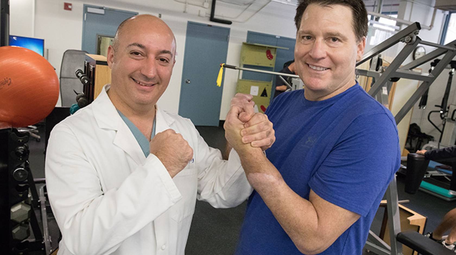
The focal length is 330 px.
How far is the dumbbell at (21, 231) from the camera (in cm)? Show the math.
Endpoints: (11, 231), (30, 231)
Physical size ≈ 12.4 cm
Apparent size = 30 − 11 = 19 px
Depth = focal length × physical size ÷ apparent size = 330 × 12.4 ÷ 19 = 215.4 cm
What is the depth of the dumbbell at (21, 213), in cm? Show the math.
Endpoints: (10, 209), (30, 209)
Physical size ≈ 13.2 cm
Apparent size = 30 − 10 = 20 px
Depth = focal length × physical size ÷ apparent size = 330 × 13.2 ÷ 20 = 217.8 cm
